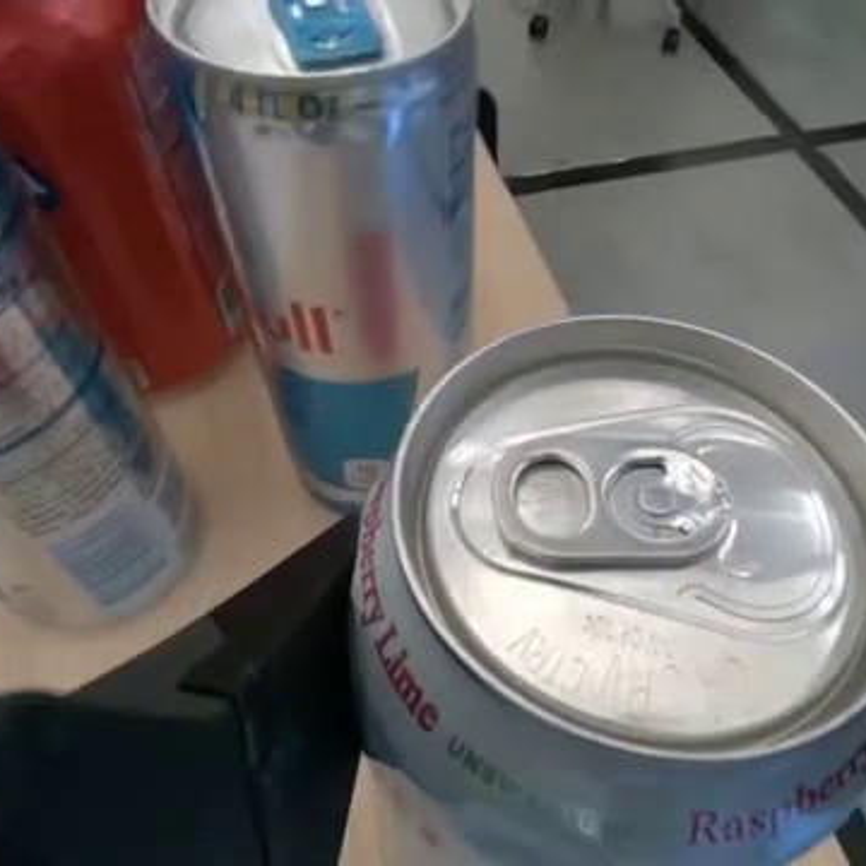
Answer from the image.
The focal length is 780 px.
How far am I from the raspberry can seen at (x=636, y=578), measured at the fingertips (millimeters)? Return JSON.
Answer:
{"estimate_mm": 29}
